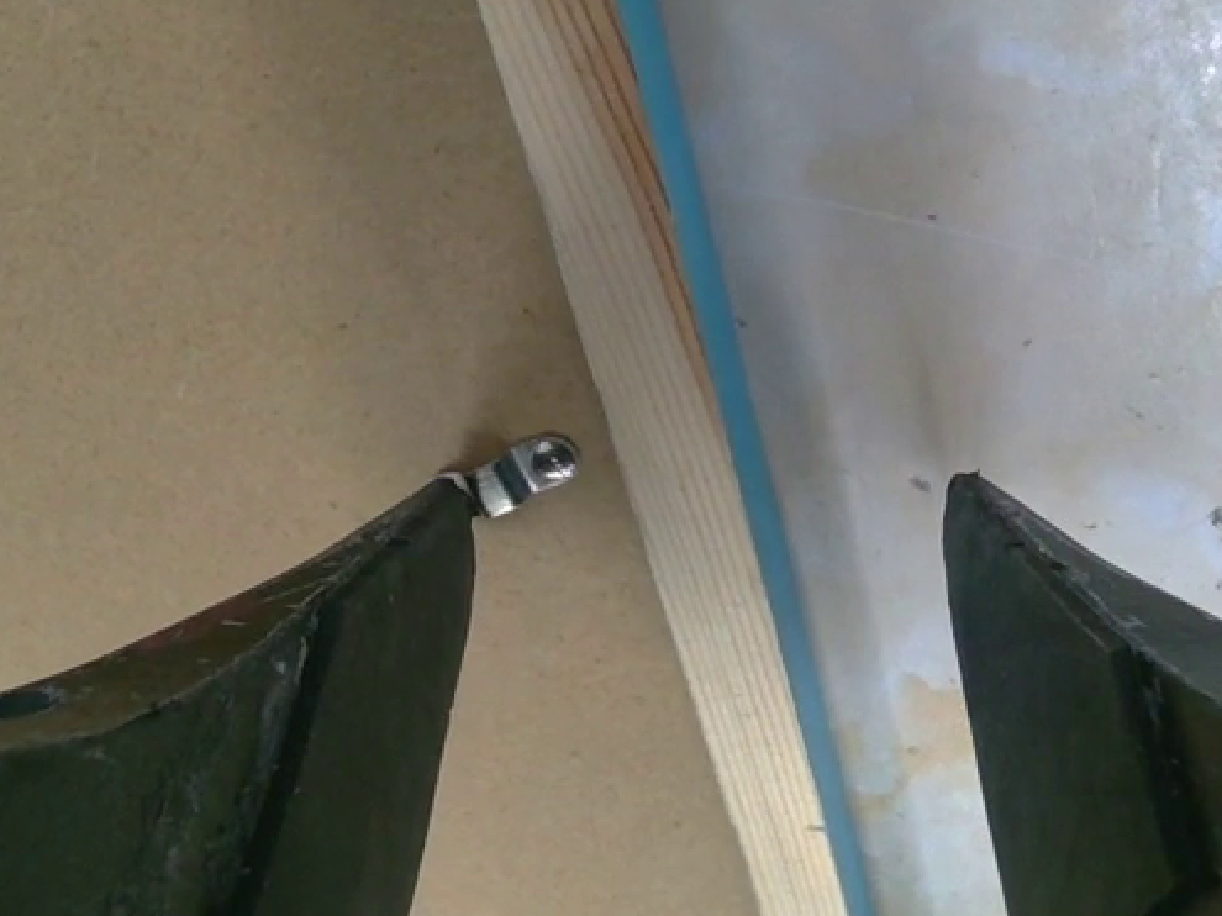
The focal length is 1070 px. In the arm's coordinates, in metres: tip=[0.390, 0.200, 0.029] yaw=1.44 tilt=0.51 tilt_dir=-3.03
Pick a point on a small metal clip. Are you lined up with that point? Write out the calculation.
Small metal clip: pixel (529, 472)
Where the gripper would land: (712, 481)
Gap right in the picture ≈ -0.029 m
Gap up in the picture ≈ -0.003 m
Picture right, in the arm's axes = (cos(yaw), sin(yaw)) = (cos(1.44), sin(1.44)) = (0.130, 0.991)
Picture up, in the arm's axes = (-sin(yaw), cos(yaw)) = (-0.991, 0.130)
Move = gap right × picture right + gap up × picture up = -0.029 × (0.130, 0.991) + (-0.003) × (-0.991, 0.130) = (-0.001, -0.029) m
Goal = tip + move = (0.390, 0.200) + (-0.001, -0.029) = (0.389, 0.171) m
Length of the move = √((-0.001)² + (-0.029)²) = 0.029 m
Lined up (within 0.02 m)? 0.029 ≥ 0.02, so no
